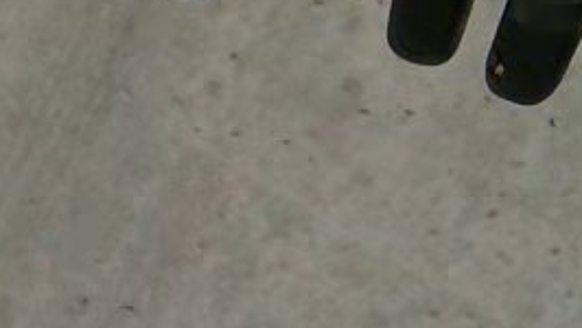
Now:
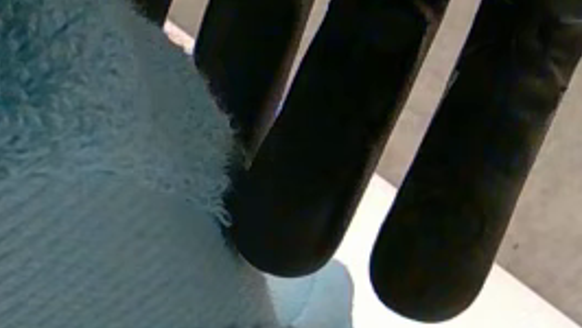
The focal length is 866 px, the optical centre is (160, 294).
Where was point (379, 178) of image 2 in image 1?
out of view
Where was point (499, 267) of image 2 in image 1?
out of view
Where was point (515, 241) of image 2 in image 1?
out of view
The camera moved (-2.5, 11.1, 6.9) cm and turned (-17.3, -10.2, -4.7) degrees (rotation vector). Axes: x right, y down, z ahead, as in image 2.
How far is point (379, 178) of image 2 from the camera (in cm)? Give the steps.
Match in image 1: out of view, so can't triangulate
Depth by eye ≈ 65.2 cm
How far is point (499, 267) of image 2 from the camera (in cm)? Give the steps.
Match in image 1: out of view, so can't triangulate
Depth by eye ≈ 63.9 cm
